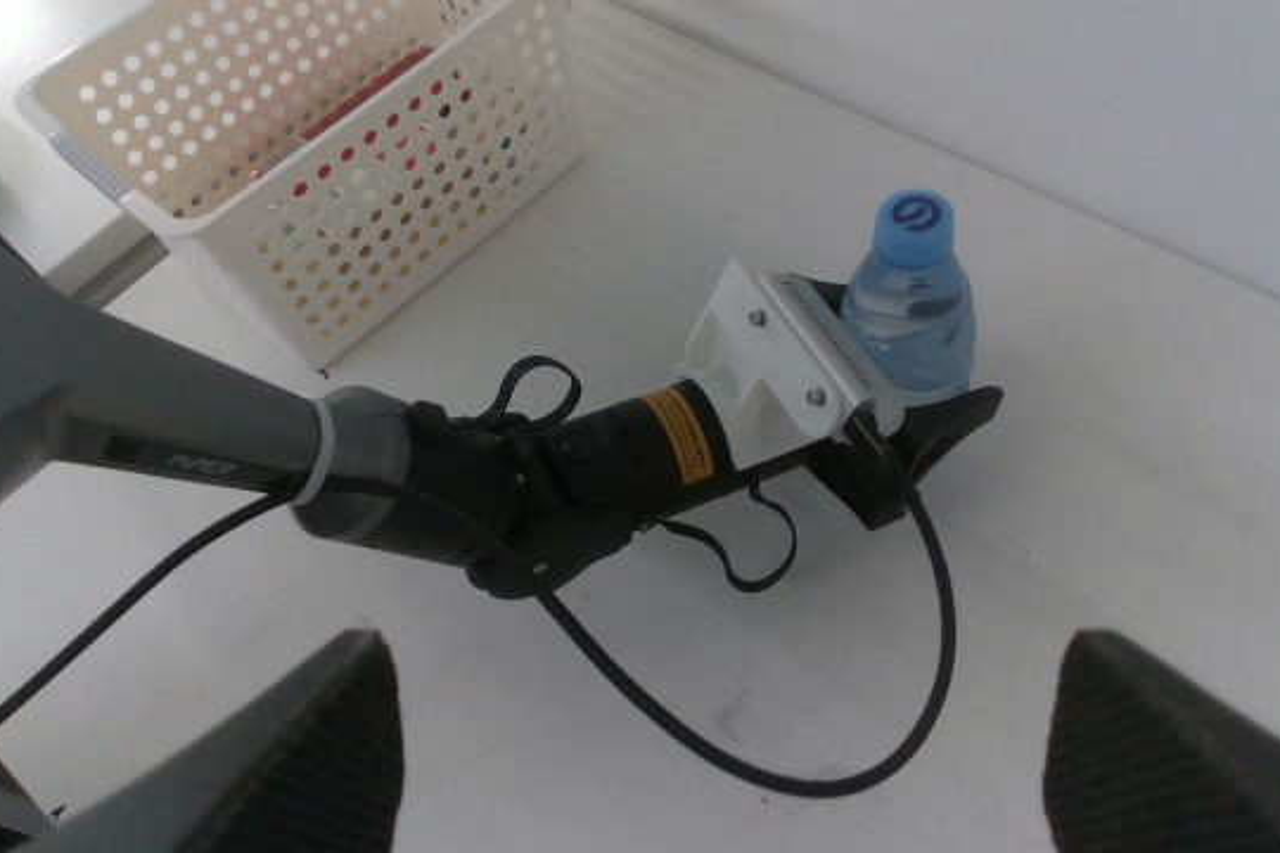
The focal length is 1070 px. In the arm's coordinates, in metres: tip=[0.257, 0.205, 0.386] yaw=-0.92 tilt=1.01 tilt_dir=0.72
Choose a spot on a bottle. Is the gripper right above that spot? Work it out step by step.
Bottle: at (906, 309)
Where the gripper would land: below the image
Gap right in the image: about 0.069 m
Gap up in the image: about 0.267 m
Image right, in the arm's axes = (cos(yaw), sin(yaw)) = (cos(-0.92), sin(-0.92)) = (0.606, -0.796)
Image up, in the arm's axes = (-sin(yaw), cos(yaw)) = (0.796, 0.606)
Move = gap right * image right + gap up * image up = 0.069 * (0.606, -0.796) + 0.267 * (0.796, 0.606) = (0.254, 0.107) m
New position = tip + move = (0.257, 0.205) + (0.254, 0.107) = (0.511, 0.312) m
Length of the move = sqrt(0.254^2 + 0.107^2) = 0.276 m
Lined up (within 0.02 m)? 0.276 >= 0.02, so no
